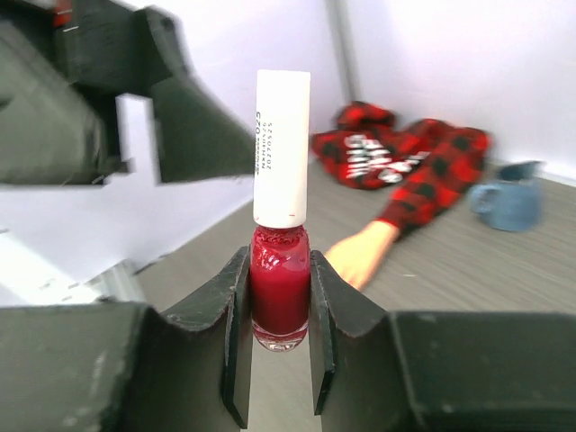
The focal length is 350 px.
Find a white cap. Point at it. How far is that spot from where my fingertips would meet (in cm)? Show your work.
Where the fingertips would meet: at (282, 258), depth ~ 14.9 cm
White cap: at (283, 90), depth ~ 9.2 cm
Ahead = object depth - fingertip depth = 9.2 - 14.9 = -5.7 cm
Right of the fingertips ~ 0.1 cm
Down from the fingertips ~ -5.1 cm
Total distance = sqrt(ahead**2 + right**2 + down**2) = sqrt((-5.7)**2 + 0.1**2 + (-5.1)**2) = 7.6 cm
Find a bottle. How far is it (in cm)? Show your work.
Pixel: (281, 243)
Opposite edges: (254, 211), (305, 211)
Apparent size = 305 - 254 = 51 px
Physical size ~ 1.5 cm
Depth = focal length * physical size / apparent size = 350 * 1.5 / 51 = 10.3 cm
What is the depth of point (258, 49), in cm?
78.9
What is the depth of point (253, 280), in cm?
11.1
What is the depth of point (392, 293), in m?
0.541
